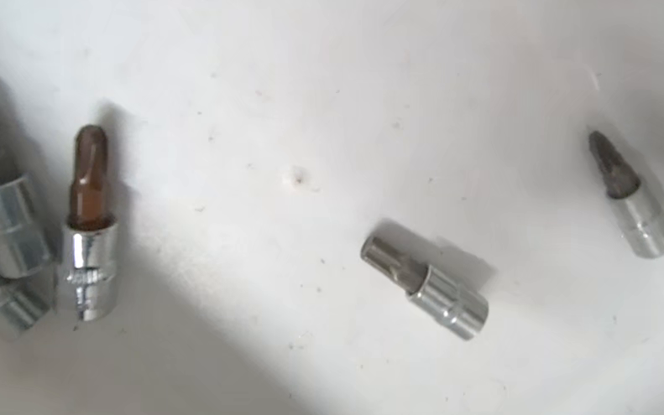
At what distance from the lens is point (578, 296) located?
5.61 inches

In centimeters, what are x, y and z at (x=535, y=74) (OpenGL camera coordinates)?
(4.4, 2.7, -11.5)

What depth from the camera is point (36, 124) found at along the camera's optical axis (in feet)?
0.393

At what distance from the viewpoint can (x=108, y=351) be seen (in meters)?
0.142

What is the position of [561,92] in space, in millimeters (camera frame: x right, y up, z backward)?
(50, 24, -117)

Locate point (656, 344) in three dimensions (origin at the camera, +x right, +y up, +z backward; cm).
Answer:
(9.0, -3.5, -14.8)

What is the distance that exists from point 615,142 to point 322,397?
0.095 m

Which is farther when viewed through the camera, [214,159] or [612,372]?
[612,372]

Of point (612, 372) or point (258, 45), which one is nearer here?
point (258, 45)

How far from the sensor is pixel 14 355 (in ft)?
0.458

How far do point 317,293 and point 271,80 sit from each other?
0.050 m

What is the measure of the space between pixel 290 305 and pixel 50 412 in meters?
0.058

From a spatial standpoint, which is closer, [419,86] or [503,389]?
[419,86]

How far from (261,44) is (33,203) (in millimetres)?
55

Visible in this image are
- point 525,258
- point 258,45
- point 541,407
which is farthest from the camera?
point 541,407

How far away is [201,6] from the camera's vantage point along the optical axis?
0.110m

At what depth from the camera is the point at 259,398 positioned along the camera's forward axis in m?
0.151

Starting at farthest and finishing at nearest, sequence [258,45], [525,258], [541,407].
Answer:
[541,407] → [525,258] → [258,45]

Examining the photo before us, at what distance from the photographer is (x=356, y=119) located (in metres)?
0.121

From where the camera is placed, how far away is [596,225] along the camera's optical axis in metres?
0.133

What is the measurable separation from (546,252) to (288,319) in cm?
6.5

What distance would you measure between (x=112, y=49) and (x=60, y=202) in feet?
0.108

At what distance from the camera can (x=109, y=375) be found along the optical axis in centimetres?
14.4
